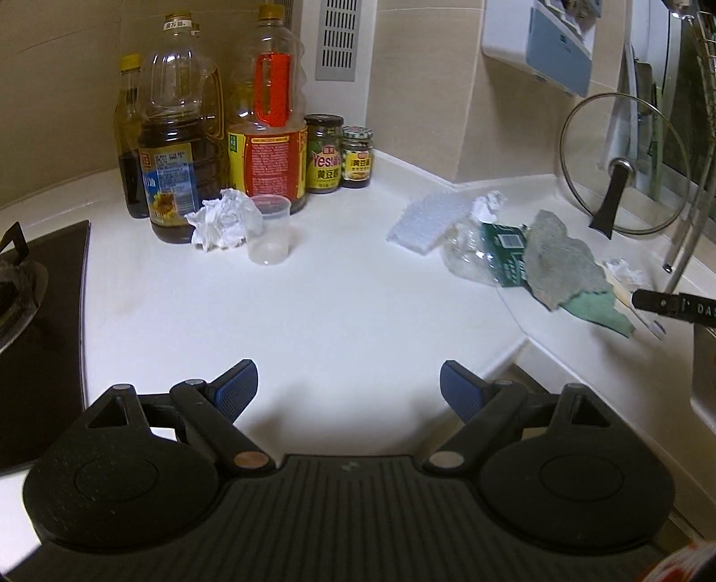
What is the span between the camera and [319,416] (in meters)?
0.223

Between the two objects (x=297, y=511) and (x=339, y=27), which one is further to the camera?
(x=339, y=27)

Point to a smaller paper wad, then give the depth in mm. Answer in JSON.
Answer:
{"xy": [488, 204], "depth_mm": 461}

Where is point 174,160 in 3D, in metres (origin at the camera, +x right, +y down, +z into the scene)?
(-0.195, -0.137, 0.321)

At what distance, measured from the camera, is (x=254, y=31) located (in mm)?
327

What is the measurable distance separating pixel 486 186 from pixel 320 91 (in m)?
0.321

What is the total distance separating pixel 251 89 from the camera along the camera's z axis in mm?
359

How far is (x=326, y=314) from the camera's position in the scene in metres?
0.311

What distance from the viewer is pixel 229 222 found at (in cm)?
36.9

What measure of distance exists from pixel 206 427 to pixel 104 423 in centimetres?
3.4

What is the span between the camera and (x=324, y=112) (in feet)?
1.747

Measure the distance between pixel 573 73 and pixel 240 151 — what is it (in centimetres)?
54.9

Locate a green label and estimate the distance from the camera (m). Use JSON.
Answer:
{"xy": [488, 255], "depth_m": 0.384}

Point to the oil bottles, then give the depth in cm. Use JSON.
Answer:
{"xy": [179, 152], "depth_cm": 31.9}

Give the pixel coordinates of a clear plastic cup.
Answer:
[269, 228]

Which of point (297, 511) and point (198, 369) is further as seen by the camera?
point (198, 369)

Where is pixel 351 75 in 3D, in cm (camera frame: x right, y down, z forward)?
(0.4, -37.0, 51.6)

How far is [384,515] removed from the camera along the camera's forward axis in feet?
0.150

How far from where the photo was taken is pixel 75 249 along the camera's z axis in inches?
13.82

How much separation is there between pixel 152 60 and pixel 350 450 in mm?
435

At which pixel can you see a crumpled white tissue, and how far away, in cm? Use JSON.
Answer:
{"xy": [224, 220], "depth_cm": 36.1}

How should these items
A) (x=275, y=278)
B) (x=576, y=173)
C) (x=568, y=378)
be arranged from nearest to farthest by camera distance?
1. (x=568, y=378)
2. (x=275, y=278)
3. (x=576, y=173)
